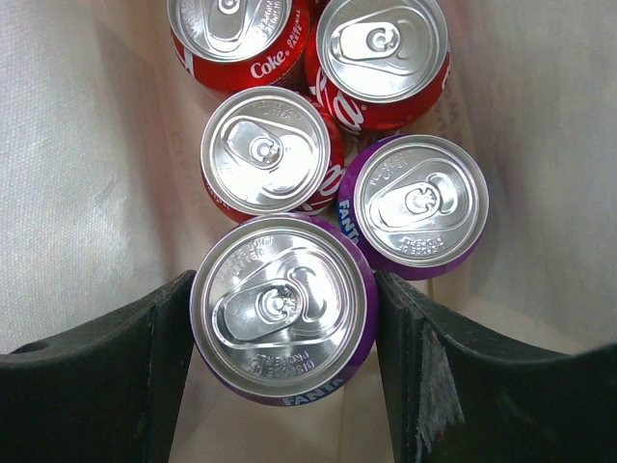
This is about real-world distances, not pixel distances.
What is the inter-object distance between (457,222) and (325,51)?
0.287ft

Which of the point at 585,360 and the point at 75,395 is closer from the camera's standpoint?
the point at 585,360

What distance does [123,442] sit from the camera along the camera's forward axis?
0.277 ft

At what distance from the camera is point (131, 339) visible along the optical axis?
0.288 ft

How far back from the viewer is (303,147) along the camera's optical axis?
15.1 centimetres

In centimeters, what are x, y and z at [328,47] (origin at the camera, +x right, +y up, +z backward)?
(0.8, 7.7, -15.5)

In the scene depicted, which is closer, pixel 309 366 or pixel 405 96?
pixel 309 366

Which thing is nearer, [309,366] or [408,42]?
[309,366]

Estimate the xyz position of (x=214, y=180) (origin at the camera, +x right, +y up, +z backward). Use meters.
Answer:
(-0.037, 0.021, -0.149)

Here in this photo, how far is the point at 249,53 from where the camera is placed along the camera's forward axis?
0.156 metres

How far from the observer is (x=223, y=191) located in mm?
149

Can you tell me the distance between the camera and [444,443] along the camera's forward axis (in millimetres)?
81

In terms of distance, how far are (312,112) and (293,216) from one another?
5.3 cm

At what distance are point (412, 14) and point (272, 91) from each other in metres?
0.065

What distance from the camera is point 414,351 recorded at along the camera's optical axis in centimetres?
10.0

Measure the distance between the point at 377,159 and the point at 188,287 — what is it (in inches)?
3.48

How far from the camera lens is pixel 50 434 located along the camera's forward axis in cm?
6.2

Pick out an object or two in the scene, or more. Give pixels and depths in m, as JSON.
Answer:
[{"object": "purple Fanta can", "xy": [281, 307], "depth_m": 0.116}]
